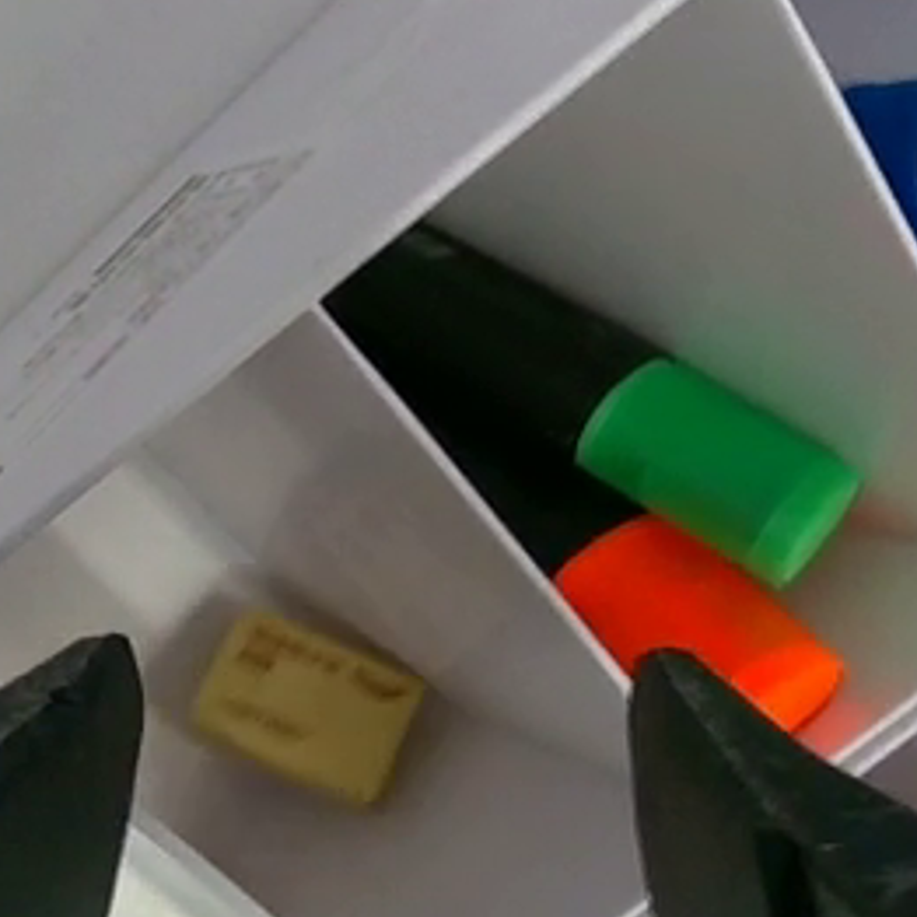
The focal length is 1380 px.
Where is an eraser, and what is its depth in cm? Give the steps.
Location: (292, 698)
Endpoints: (210, 665), (399, 747)
Apparent span = sqrt((399 - 210)^2 + (747 - 665)^2) = 206 px
Actual span: about 3.3 cm
Distance from the camera = focal length * actual span / apparent span = 1380 * 3.3 / 206 = 22.1 cm
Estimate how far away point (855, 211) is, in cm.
14.8
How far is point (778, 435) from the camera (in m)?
0.18
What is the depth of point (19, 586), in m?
0.21
